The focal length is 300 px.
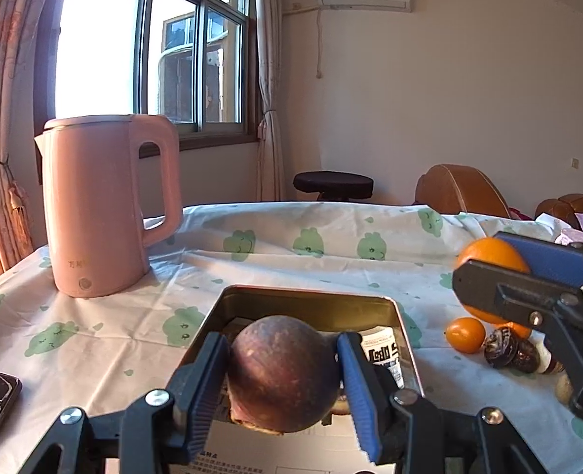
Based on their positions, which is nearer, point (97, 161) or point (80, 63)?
point (97, 161)

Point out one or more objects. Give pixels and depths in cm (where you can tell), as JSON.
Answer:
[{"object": "large multi-pane sliding window", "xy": [172, 49]}, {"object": "round black stool", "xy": [332, 182], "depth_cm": 209.4}, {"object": "gold metal tin", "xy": [310, 296], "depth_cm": 25.7}, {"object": "round dark-purple fruit", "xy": [283, 372], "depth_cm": 9.5}, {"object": "plain cream walls", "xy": [487, 98], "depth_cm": 198.0}]

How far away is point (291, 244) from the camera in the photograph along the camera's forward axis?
43.1 cm

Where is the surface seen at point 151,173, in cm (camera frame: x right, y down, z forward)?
(-66.6, -31.6, 132.3)

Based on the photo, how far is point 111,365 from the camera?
8.11 inches

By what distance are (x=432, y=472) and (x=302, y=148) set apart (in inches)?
107.11

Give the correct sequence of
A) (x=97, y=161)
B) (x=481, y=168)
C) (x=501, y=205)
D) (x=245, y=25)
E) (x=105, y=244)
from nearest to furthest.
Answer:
(x=97, y=161) < (x=105, y=244) < (x=501, y=205) < (x=245, y=25) < (x=481, y=168)

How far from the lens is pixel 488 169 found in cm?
216.9

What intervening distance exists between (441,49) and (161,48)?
2147 millimetres

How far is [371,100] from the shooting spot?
2320mm

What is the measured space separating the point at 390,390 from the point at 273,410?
0.135 ft

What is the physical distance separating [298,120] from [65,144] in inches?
98.58

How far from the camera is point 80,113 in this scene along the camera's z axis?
94.5cm

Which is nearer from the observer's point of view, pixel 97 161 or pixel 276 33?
pixel 97 161

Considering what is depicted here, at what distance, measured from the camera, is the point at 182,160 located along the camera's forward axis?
153.9 cm

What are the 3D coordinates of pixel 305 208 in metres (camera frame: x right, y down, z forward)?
(0.022, -0.044, 0.464)

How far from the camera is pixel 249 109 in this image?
2.245 metres

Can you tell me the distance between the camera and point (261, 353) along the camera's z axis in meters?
0.100
